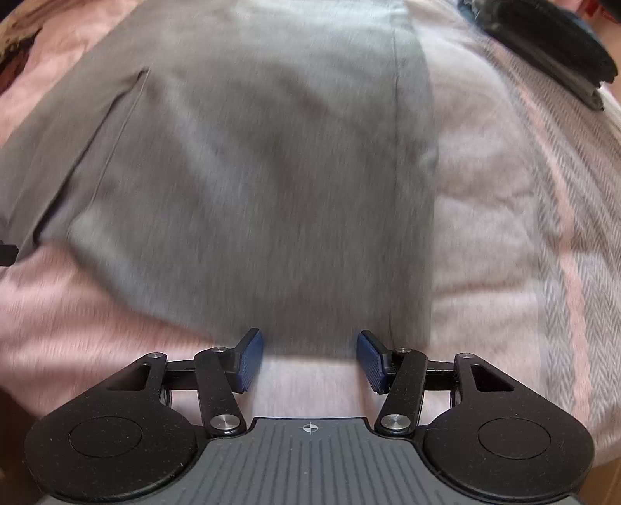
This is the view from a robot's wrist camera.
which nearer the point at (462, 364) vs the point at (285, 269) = point at (462, 364)
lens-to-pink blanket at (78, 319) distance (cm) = 12.9
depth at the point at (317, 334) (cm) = 14.2
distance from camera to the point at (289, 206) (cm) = 15.5
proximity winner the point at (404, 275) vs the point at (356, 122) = point at (404, 275)
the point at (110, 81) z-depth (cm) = 18.9
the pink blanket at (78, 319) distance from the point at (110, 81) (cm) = 22.8
